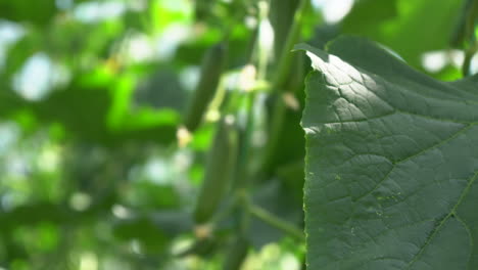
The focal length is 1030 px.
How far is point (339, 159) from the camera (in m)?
0.911
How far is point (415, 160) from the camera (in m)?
0.924
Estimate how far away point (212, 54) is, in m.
1.210
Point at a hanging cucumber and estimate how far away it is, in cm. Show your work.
Position in the image: (217, 171)
Endpoints: (202, 223), (231, 121)
Span in pixels = sqrt((231 - 202)^2 + (223 - 121)^2) = 106 px
Physical span: about 12.5 cm
Depth = focal length * physical span / span in pixels = 1030 * 12.5 / 106 = 121.5 cm
